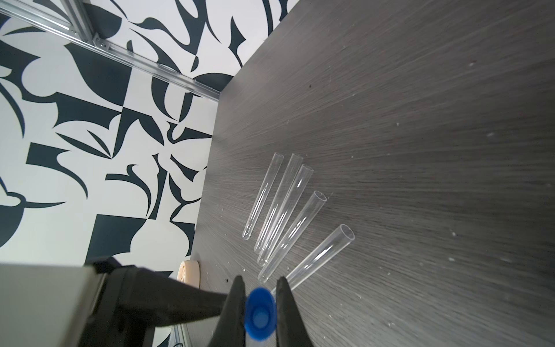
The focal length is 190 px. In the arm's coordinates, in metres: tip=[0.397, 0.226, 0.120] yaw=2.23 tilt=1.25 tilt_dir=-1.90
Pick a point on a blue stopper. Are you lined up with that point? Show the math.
Blue stopper: pixel (259, 313)
Spot straight below the gripper: (388, 283)
Offset right in the image ≈ 0.005 m (measured parallel to the ground, though from here the point appears left of the landing spot)
Offset up in the image ≈ -0.009 m
Image right, in the arm's axes = (cos(yaw), sin(yaw)) = (cos(2.23), sin(2.23)) = (-0.612, 0.790)
Image up, in the arm's axes = (-sin(yaw), cos(yaw)) = (-0.790, -0.612)
Move = offset right · image right + offset up · image up = 0.005 · (-0.612, 0.790) + (-0.009) · (-0.790, -0.612) = (0.004, 0.009) m
Goal = tip + move = (0.397, 0.226) + (0.004, 0.009) = (0.401, 0.235) m
Length of the move = √(0.004² + 0.009²) = 0.010 m
Lined up (within 0.02 m)? 0.010 < 0.02, so yes
